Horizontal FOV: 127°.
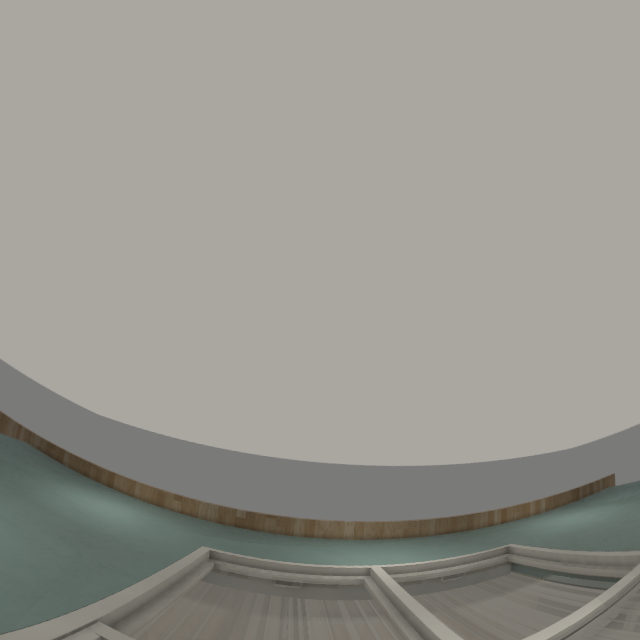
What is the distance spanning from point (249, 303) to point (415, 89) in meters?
0.151

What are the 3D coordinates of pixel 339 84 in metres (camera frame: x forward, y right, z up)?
(0.070, 0.006, 0.075)

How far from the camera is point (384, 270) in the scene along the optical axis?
145 millimetres

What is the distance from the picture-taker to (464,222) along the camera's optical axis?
0.112 meters

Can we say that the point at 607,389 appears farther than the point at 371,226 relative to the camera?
Yes

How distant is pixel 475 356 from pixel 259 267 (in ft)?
0.619

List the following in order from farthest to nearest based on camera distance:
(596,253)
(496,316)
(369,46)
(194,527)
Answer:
(194,527) > (496,316) > (596,253) > (369,46)

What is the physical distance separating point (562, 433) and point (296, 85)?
112.9 centimetres

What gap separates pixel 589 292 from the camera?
0.434 ft

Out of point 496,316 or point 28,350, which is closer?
point 496,316

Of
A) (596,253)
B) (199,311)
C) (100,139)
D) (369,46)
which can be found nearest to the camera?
(369,46)

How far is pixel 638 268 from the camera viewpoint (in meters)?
0.103

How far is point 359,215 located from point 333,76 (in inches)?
2.36

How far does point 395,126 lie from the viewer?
81mm

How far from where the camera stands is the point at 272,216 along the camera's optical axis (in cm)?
12.1

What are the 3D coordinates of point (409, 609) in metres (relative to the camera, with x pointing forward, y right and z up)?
(0.426, 0.219, -0.710)

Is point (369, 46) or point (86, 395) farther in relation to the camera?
point (86, 395)

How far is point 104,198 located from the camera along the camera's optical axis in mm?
110

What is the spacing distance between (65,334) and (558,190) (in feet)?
1.610

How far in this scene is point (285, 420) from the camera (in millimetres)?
498

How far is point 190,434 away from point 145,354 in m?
0.960

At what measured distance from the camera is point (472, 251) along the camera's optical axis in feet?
0.411

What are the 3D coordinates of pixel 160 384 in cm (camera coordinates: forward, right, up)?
(39.9, -25.1, -10.2)
